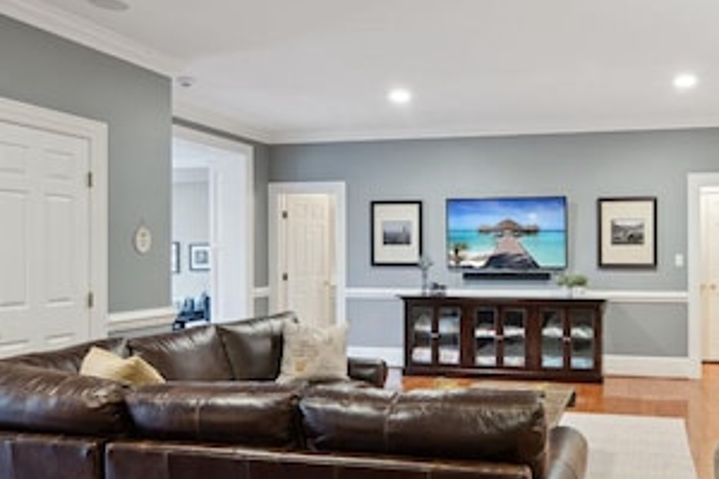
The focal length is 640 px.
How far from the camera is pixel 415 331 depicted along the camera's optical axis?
655 cm

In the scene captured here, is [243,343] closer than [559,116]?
Yes

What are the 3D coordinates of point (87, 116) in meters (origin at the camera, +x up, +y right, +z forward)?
(0.76, -1.60, 4.47)

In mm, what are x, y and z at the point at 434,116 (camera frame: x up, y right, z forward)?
(1207, 790, 6326)

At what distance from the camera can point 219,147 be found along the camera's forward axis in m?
6.93

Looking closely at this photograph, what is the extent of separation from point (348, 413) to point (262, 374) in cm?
262

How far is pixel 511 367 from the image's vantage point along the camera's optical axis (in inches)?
239

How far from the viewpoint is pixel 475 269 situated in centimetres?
670

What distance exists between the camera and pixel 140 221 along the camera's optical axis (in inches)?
192

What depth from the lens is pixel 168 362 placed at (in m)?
3.80

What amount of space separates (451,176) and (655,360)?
2.85m

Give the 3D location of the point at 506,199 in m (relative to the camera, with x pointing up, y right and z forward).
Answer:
(0.41, 1.58, 6.57)

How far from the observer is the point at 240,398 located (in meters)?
2.00

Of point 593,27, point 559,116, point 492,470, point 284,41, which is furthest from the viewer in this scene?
point 559,116

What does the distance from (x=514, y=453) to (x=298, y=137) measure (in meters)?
6.17

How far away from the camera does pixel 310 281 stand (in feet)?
25.1

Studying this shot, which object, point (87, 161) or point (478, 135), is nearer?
point (87, 161)

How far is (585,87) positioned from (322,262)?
3.76 metres

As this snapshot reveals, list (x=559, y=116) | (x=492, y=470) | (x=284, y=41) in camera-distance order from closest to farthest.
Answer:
(x=492, y=470) < (x=284, y=41) < (x=559, y=116)

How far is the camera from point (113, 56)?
15.2ft

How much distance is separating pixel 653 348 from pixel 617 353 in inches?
14.3

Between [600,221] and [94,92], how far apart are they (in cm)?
443
